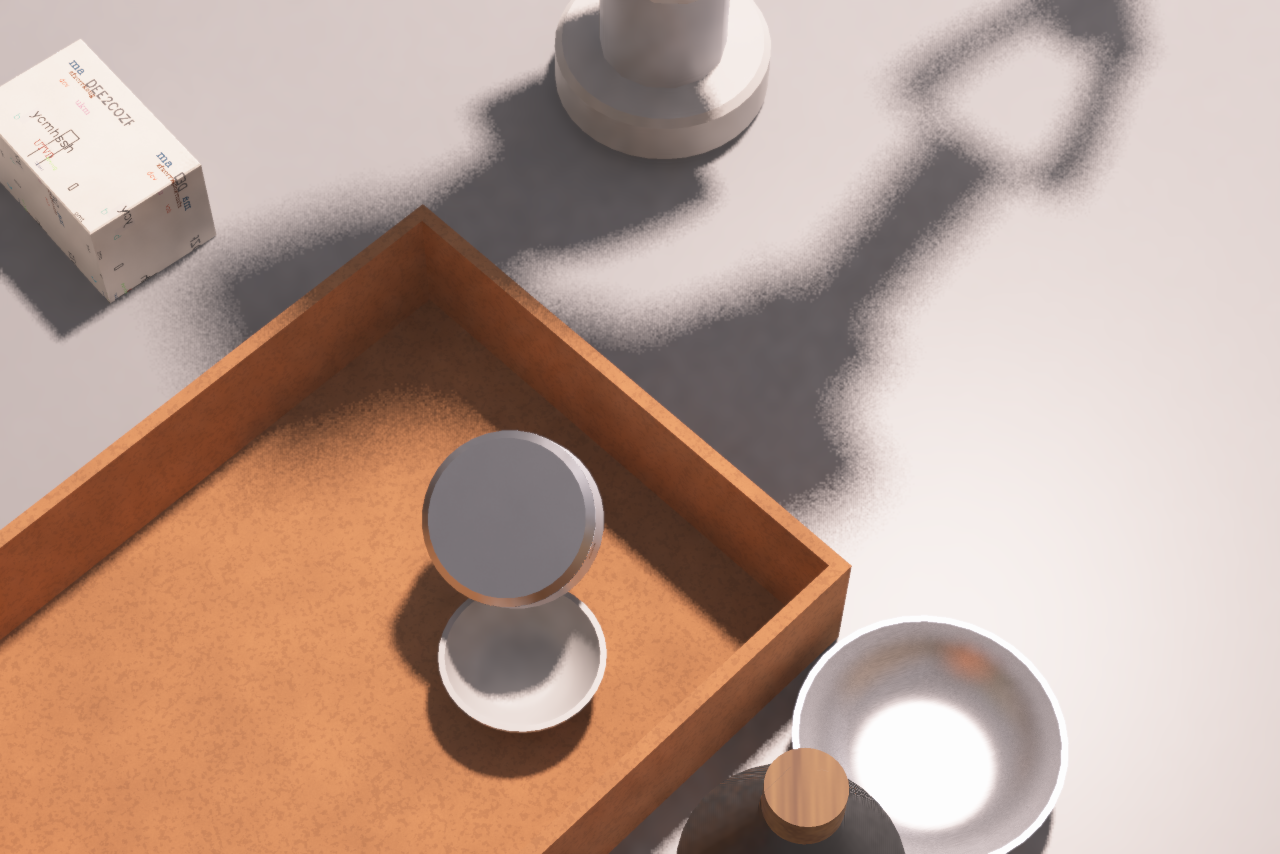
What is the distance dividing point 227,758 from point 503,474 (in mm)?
193

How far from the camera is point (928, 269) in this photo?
1.380 metres

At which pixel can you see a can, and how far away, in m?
[512,520], 1.205 m

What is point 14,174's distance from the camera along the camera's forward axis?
136.2 centimetres

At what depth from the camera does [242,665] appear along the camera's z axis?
1245 mm

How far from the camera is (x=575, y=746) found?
4.020ft

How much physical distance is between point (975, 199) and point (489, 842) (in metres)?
0.464

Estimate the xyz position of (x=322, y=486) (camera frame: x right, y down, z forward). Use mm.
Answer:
(-164, 31, 1299)

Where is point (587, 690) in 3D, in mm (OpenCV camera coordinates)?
(-25, 128, 1220)

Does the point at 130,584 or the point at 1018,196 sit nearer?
the point at 130,584

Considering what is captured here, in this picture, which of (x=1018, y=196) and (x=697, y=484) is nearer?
(x=697, y=484)

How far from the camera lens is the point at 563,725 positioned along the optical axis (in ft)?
4.038

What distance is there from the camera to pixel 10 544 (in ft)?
3.940

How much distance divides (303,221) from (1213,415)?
1.655 feet

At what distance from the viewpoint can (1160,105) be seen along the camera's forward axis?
1442mm

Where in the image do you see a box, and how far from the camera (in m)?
[100,171], 1.325 m

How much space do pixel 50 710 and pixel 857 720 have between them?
1.295 feet

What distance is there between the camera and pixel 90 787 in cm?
121.0

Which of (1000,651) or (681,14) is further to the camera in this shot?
(681,14)
